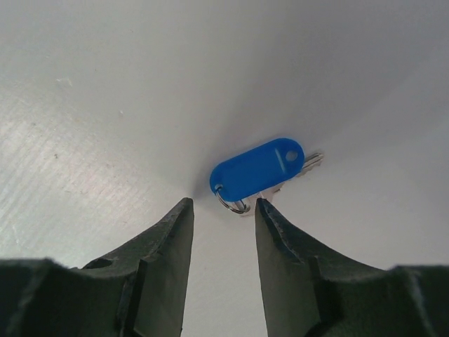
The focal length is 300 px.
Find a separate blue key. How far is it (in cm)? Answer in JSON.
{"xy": [264, 166], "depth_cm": 15.0}
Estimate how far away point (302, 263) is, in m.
0.07
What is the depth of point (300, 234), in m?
0.10
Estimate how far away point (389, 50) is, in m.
0.14
